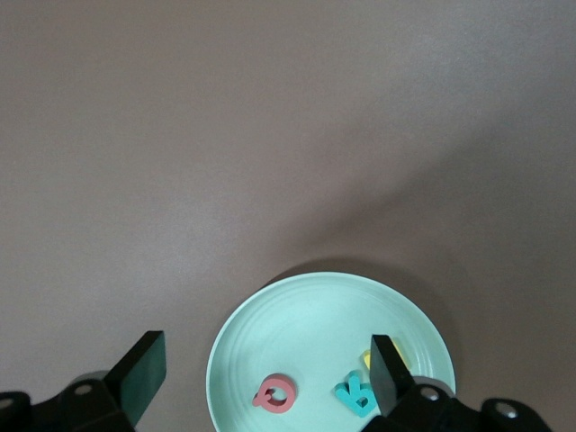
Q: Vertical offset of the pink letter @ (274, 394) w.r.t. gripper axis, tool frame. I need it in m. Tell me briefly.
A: Roughly 0.104 meters down.
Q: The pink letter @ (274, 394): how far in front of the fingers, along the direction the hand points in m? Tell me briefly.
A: Roughly 0.134 meters.
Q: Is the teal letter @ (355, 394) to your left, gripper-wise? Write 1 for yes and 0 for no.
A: 0
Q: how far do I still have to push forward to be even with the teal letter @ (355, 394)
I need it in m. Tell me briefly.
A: Estimated 0.119 meters.
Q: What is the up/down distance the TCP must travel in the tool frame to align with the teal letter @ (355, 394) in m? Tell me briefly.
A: I'd say 0.095 meters down.
